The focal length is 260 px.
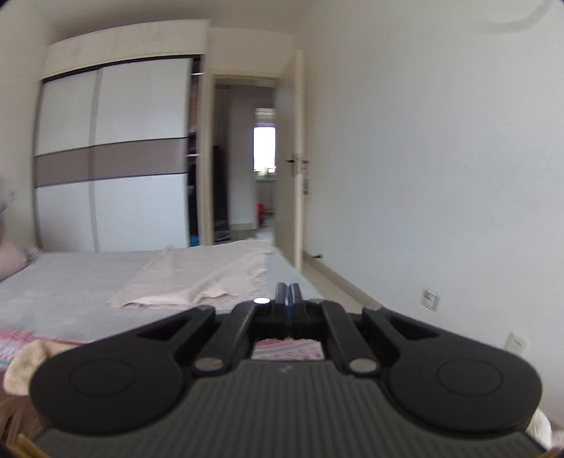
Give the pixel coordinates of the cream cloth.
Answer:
(197, 282)

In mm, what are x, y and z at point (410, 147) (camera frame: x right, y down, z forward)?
(553, -365, 1030)

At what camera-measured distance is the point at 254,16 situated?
6.319 feet

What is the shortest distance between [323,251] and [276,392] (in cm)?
186.6

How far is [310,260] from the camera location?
2.084 meters

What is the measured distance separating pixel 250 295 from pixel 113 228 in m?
1.662

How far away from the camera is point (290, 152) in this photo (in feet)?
6.870

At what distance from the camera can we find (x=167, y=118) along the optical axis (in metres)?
1.812

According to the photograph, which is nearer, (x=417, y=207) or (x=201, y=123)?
(x=417, y=207)

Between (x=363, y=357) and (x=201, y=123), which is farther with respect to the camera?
(x=201, y=123)

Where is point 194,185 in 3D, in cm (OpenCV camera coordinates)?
(-73.6, -35.7, 200.6)

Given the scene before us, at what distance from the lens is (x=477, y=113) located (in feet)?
2.213

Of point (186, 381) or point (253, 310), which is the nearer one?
point (186, 381)

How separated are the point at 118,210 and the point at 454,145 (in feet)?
7.317

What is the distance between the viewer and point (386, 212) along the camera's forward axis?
4.086 ft

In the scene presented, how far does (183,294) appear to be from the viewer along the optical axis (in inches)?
29.72

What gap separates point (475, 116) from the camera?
2.251 feet

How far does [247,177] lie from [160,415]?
12.482 ft
